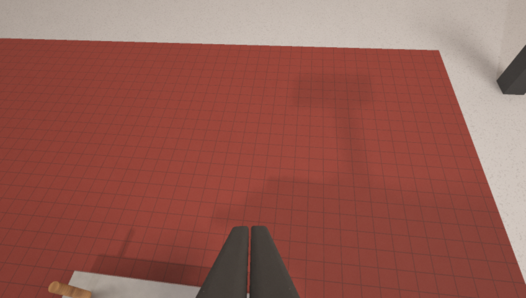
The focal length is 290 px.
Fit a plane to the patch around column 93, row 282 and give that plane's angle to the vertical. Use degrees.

90

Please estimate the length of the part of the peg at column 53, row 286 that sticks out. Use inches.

1.1

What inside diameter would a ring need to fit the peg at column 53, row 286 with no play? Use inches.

0.2

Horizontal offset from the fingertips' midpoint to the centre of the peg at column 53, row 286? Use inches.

3.6

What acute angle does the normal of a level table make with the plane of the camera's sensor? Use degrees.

55

